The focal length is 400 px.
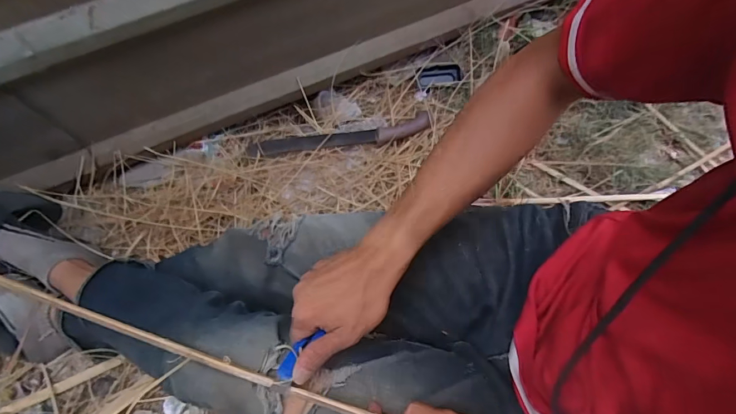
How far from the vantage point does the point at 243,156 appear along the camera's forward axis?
0.827m

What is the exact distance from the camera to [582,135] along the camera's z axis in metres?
0.837

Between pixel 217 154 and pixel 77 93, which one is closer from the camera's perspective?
pixel 77 93

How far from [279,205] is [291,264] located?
0.292 meters

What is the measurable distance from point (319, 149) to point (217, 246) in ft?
1.083

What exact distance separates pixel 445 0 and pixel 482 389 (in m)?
0.814

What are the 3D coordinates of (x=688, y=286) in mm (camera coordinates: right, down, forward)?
(227, 56, 282)

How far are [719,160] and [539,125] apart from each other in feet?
2.317

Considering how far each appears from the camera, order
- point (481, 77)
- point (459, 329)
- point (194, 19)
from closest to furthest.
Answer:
point (459, 329), point (194, 19), point (481, 77)

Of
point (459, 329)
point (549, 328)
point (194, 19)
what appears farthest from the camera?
point (194, 19)

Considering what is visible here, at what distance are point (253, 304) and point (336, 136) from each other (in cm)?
43.1

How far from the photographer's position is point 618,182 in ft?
2.580

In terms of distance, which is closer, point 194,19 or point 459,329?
point 459,329

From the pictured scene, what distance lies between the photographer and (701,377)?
10.71 inches

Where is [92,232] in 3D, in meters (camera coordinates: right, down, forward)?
(-0.557, 0.051, 0.807)

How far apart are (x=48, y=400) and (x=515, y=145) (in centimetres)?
85.2

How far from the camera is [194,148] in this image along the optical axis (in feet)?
2.851

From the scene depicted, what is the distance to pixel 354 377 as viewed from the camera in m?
0.413

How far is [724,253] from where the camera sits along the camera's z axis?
0.254 meters

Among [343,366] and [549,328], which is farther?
[343,366]

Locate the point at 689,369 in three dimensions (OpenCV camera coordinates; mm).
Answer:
(226, 114, 281)

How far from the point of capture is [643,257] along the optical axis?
32.1 centimetres

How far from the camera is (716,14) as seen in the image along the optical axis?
0.786 feet
